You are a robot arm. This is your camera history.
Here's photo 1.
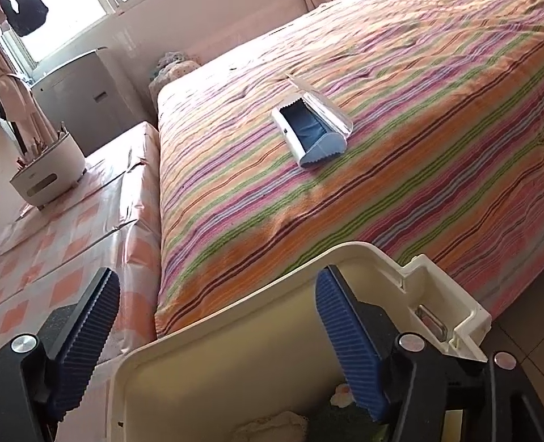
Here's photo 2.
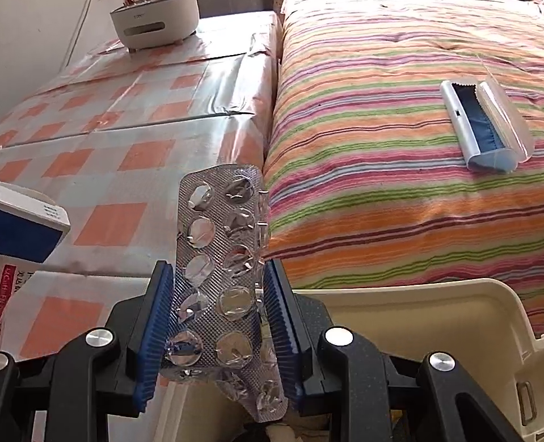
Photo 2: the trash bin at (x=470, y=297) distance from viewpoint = 19.7 centimetres
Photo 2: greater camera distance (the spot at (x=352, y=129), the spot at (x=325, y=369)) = the spot at (x=352, y=129)
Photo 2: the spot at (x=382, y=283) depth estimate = 25.5 centimetres
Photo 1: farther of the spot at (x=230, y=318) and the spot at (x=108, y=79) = the spot at (x=108, y=79)
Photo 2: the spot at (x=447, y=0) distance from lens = 88.3 centimetres
